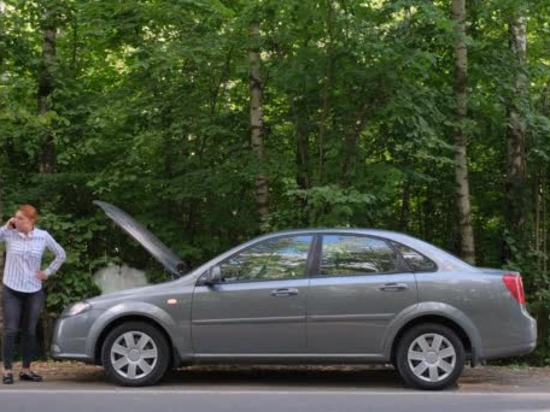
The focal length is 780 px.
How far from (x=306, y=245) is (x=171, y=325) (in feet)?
5.23

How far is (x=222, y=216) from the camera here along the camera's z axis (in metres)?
13.1

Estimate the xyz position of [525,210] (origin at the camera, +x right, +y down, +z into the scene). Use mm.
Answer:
(4395, 74, 13691)

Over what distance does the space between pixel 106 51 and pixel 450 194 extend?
698cm

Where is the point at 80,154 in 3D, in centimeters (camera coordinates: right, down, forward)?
(-323, -85, 1298)

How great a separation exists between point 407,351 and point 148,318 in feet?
8.54

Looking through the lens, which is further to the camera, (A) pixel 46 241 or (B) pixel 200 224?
(B) pixel 200 224

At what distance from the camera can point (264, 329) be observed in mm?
7774

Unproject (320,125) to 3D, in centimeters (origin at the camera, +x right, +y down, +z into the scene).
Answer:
(67, -120, 1164)

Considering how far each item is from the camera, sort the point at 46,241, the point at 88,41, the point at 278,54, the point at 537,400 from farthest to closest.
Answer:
1. the point at 88,41
2. the point at 278,54
3. the point at 46,241
4. the point at 537,400

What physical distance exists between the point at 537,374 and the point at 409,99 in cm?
404

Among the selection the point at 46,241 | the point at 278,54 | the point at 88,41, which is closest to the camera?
the point at 46,241

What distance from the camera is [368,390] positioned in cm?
773

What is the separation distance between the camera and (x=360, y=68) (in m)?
10.8

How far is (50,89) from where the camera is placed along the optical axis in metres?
13.7

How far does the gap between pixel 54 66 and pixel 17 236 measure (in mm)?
5743

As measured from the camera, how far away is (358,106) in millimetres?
11299

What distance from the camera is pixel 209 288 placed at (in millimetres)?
7882

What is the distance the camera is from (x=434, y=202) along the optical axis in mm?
15962

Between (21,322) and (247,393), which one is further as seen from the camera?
(21,322)

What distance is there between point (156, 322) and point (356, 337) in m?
2.02

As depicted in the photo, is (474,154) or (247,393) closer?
(247,393)

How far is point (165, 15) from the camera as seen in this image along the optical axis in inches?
458
